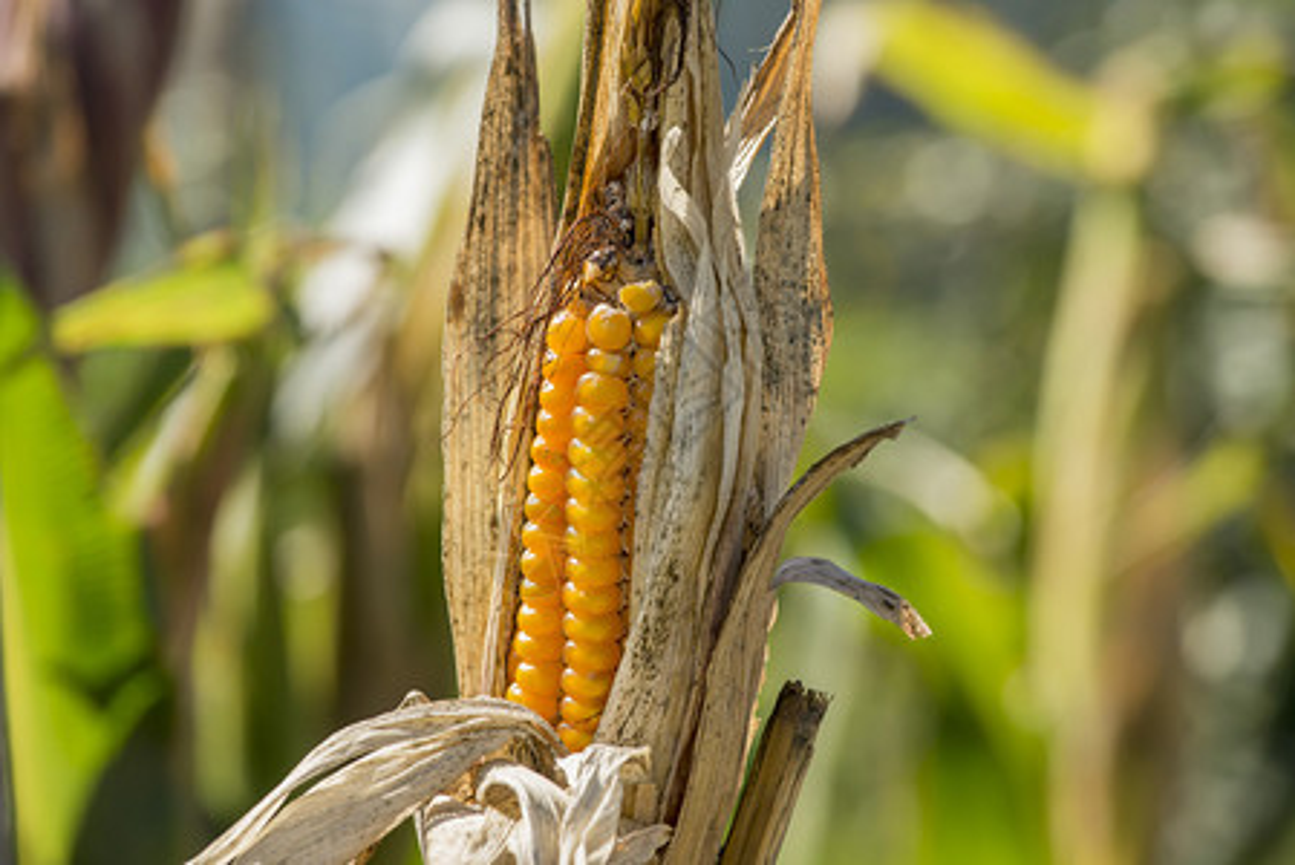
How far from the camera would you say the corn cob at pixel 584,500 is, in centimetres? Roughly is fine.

approx. 47 centimetres

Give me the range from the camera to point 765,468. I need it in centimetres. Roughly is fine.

approx. 48 centimetres

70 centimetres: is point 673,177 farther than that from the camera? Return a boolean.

false

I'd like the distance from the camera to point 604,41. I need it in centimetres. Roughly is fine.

approx. 48 centimetres

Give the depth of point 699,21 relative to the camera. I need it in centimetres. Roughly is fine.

approx. 46 centimetres

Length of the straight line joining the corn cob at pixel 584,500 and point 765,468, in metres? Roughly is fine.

approx. 0.04 metres

